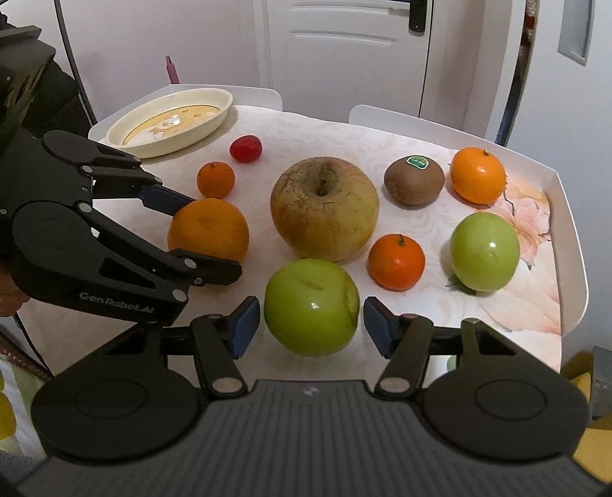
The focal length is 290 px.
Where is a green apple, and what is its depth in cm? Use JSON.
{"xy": [311, 304], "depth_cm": 11.8}
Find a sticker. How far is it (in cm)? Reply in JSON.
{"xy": [417, 161], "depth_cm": 23.3}
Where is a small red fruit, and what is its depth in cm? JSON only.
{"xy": [247, 149], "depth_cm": 28.9}
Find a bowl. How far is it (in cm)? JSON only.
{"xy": [173, 121], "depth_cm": 39.1}
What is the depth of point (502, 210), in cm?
24.2
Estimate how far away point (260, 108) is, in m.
0.40
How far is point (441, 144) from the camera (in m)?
0.30
